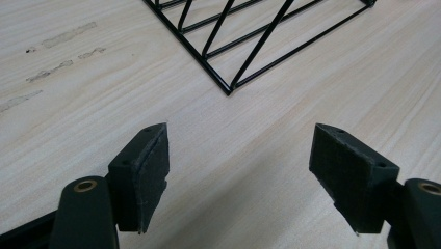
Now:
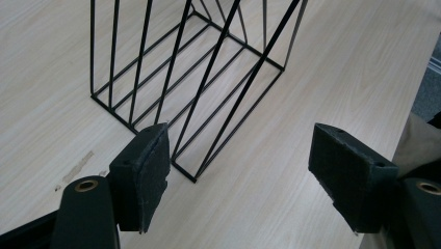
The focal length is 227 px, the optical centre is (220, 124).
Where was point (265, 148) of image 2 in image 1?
[339, 82]
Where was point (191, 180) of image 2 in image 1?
[225, 90]
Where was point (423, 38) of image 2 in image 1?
out of view
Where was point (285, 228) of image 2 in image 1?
hidden
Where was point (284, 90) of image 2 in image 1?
[370, 26]
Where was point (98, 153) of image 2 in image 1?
[103, 26]
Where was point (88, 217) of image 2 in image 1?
on the gripper
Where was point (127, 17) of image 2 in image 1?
out of view
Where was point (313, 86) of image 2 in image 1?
[411, 31]
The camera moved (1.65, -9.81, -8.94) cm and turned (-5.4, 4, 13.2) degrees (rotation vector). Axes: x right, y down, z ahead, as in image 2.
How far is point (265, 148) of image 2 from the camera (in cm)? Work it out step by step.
In image 1: (339, 82)
Lens distortion: small
Without the rotation = (339, 82) rotated by (5.4, -4, -13.2) degrees = (308, 37)
Parallax in y = 37 − 148 = -111 px
Pixels from centre = 37 − 124 = -87 px
Depth = (focal length × move down − pixels from centre × move ahead) ÷ parallax = (227 × (-9.81) − (-87) × (-8.94)) ÷ (-111) = (-2226.87 − 777.78) ÷ (-111) = -3004.65 ÷ (-111) = 27.1 cm
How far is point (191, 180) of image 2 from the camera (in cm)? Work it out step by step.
In image 1: (225, 90)
Lens distortion: small
Without the rotation = (225, 90) rotated by (5.4, -4, -13.2) degrees = (199, 69)
Parallax in y = 69 − 180 = -111 px
Pixels from centre = 69 − 124 = -55 px
Depth = (focal length × move down − pixels from centre × move ahead) ÷ parallax = (227 × (-9.81) − (-55) × (-8.94)) ÷ (-111) = (-2226.87 − 491.7) ÷ (-111) = -2718.57 ÷ (-111) = 24.5 cm
